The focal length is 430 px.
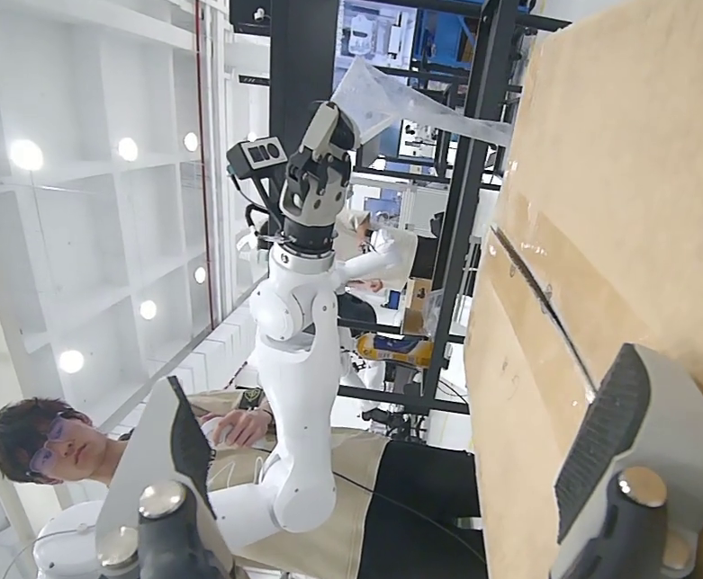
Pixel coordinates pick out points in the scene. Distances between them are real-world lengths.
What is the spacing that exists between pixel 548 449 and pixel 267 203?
1.454 feet

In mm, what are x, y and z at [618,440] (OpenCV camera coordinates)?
(50, 30, 74)

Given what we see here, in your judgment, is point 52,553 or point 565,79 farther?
point 52,553

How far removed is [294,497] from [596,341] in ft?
1.77

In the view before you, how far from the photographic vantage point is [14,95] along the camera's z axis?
134.72 inches

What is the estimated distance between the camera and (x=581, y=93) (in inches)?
7.03

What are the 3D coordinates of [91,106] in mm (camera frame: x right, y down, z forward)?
(-2232, -1520, 4107)

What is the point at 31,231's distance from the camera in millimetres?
3681

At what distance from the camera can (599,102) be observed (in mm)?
160

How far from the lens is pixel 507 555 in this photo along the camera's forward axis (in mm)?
189

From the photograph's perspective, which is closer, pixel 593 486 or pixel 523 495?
pixel 593 486

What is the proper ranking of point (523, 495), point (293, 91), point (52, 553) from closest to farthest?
point (523, 495), point (52, 553), point (293, 91)

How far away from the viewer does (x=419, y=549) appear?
2.557 feet

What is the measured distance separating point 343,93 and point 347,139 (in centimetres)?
4.5

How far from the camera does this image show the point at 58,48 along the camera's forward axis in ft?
12.12

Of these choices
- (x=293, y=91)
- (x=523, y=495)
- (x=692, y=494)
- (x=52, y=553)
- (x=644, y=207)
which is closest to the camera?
(x=692, y=494)

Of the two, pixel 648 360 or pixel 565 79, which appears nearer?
pixel 648 360

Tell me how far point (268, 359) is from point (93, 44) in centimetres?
453.8

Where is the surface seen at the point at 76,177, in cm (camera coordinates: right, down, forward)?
(-232.7, -89.6, 403.4)

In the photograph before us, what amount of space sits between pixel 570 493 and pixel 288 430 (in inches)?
20.93

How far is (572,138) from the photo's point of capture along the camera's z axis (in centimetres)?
18.3

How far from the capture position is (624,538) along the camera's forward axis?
0.190 ft

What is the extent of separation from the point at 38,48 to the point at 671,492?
4539mm
